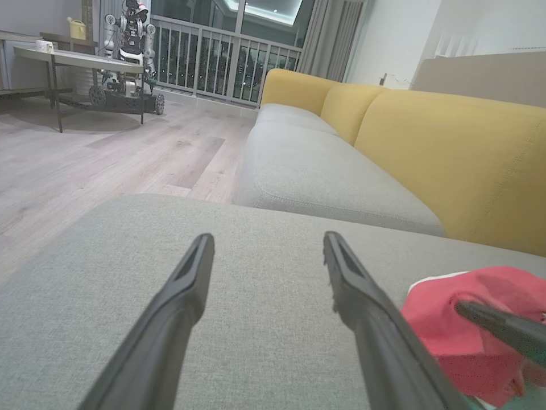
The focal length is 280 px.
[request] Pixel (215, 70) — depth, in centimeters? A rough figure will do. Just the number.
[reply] 322
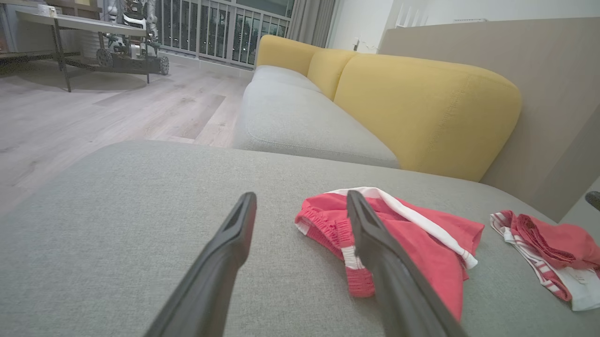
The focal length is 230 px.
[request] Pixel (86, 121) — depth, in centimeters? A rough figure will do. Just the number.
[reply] 114
